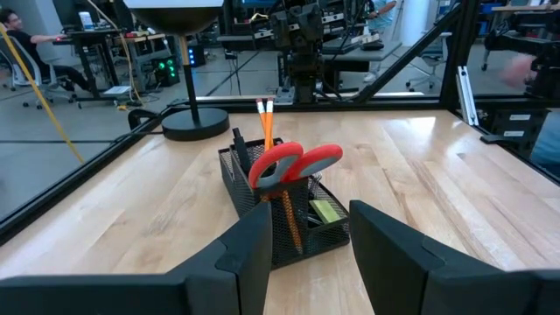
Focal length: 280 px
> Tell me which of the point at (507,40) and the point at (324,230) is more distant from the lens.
the point at (507,40)
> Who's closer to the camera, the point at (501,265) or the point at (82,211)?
the point at (501,265)
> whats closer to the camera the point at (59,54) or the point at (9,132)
the point at (9,132)
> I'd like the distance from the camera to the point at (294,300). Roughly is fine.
about 25 cm
